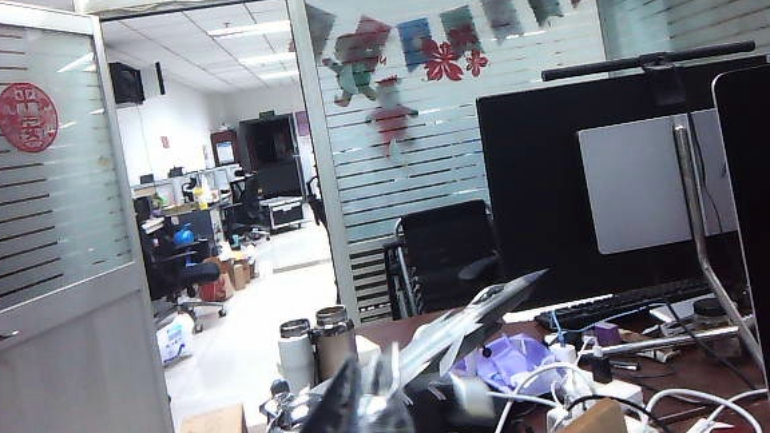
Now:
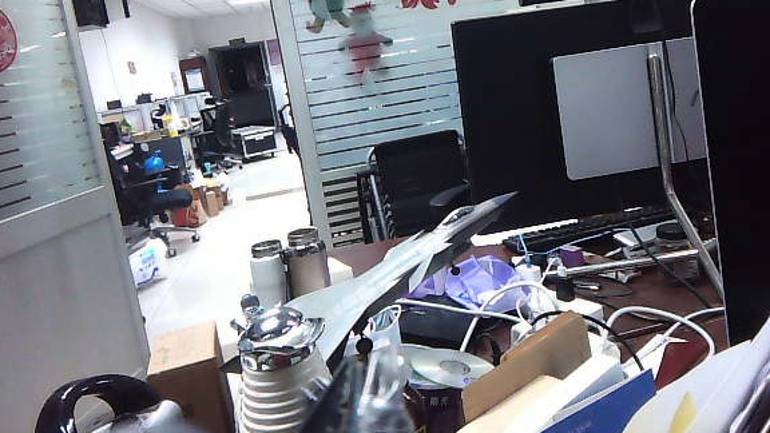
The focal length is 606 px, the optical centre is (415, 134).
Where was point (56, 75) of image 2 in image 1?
[94, 153]
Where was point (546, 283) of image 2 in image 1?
[581, 364]
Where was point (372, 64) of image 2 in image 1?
[398, 136]
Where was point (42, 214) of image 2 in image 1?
[74, 291]
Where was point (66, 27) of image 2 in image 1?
[105, 106]
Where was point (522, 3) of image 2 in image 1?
[544, 78]
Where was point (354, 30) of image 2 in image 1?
[381, 102]
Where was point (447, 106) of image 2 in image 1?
[473, 175]
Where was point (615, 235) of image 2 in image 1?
[651, 311]
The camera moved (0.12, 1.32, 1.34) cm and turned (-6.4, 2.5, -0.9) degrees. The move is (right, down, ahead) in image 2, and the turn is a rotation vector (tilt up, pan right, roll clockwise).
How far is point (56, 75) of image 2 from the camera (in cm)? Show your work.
In image 1: (94, 153)
Lens distortion: small
With the camera's turn undone = (94, 153) rotated by (6.4, -2.5, 0.9) degrees = (58, 79)
Parallax in y = 79 - 75 = 4 px, too small to triangulate
Estimated depth: about 238.2 cm
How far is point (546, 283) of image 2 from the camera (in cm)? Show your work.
In image 1: (581, 364)
Lens distortion: small
With the camera's turn undone = (581, 364) rotated by (6.4, -2.5, 0.9) degrees = (545, 290)
Parallax in y = 290 - 283 = 7 px, too small to triangulate
Estimated depth: about 114.6 cm
